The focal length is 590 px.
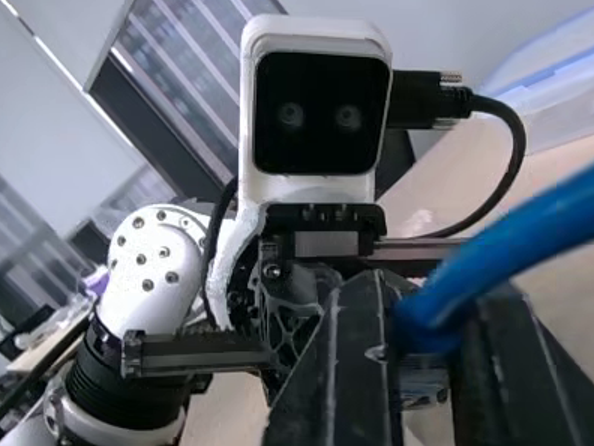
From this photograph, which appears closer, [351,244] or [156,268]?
[351,244]

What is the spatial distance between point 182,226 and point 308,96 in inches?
4.76

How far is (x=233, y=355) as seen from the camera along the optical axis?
0.622 ft

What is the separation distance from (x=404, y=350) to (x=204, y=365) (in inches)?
5.13

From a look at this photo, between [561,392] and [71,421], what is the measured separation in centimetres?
26.9

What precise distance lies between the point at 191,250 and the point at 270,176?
97 millimetres

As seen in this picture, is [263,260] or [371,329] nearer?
[371,329]

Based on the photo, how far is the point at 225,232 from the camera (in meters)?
0.251

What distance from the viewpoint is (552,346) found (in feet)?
0.221

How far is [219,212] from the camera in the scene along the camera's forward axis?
0.253 m

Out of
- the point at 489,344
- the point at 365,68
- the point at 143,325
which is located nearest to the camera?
the point at 489,344

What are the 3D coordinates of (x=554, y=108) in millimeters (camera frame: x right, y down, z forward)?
(214, -95, 474)

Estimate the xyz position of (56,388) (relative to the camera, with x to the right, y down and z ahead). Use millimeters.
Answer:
(-115, 79, 296)

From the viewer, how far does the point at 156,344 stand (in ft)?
0.692

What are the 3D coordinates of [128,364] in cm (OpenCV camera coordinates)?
(-5.9, 5.0, 21.5)

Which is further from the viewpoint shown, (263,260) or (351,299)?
(263,260)

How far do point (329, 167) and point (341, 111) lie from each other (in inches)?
0.73

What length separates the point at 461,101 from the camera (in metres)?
0.197

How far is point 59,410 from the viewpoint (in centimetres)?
28.7

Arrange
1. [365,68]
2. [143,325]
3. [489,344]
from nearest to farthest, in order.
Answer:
[489,344], [365,68], [143,325]

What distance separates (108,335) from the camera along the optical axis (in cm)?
27.4

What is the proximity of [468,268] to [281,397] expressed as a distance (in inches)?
1.01

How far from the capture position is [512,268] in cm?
6.1
